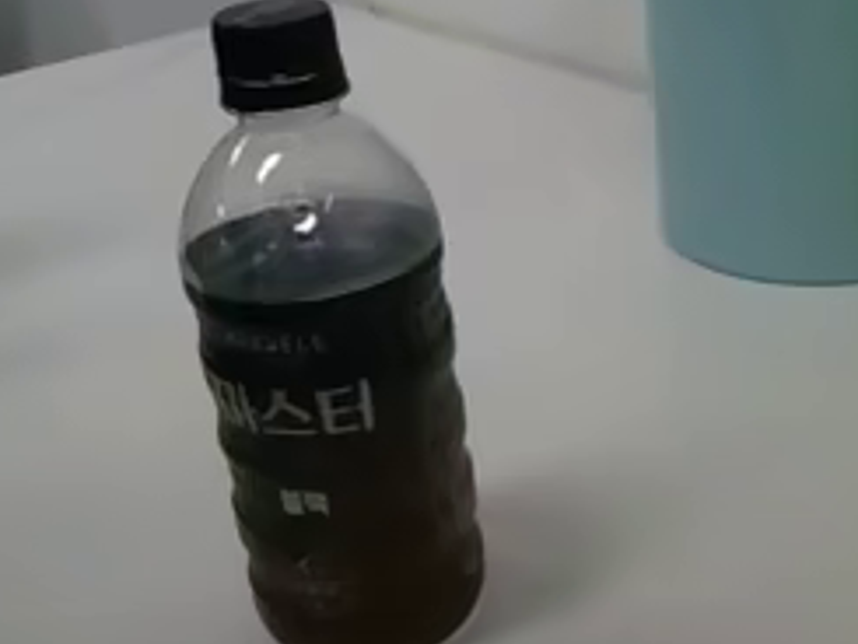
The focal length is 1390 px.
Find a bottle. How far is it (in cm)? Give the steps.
Position in the image: (309, 271)
Opposite edges: (200, 348), (450, 315)
Span in pixels = sqrt((450 - 200)^2 + (348 - 315)^2) = 252 px
Physical span ≈ 6.5 cm
Depth = focal length * physical span / span in pixels = 1390 * 6.5 / 252 = 35.9 cm
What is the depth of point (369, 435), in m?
0.359
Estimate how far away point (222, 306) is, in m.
0.344
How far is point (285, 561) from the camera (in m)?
0.378
